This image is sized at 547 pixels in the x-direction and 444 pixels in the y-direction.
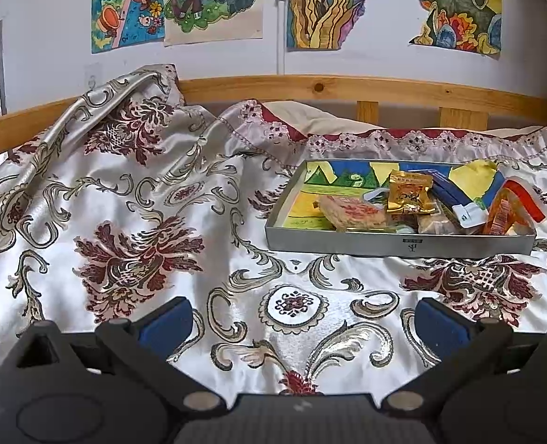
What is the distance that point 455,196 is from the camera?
1.345 ft

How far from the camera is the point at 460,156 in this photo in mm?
597

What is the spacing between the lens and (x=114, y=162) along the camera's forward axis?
0.49 metres

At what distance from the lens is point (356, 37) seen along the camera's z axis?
0.70 m

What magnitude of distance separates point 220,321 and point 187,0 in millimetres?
784

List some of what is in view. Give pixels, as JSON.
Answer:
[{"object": "quilt", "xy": [161, 219]}]

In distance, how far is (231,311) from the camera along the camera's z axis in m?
0.33

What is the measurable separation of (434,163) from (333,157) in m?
0.20

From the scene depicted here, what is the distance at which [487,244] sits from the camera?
359 millimetres

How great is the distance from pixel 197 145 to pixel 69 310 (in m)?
0.38

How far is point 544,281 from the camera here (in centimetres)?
27.3

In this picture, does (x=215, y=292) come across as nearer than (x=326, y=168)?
Yes

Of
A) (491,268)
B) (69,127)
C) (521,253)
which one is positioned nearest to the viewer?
(491,268)

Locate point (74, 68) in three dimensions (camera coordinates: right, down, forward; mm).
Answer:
(-608, -453, 843)

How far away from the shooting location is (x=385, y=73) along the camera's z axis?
0.72 meters

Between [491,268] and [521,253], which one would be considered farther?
[521,253]

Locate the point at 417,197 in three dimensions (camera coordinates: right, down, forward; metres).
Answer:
(0.188, -0.032, 0.427)
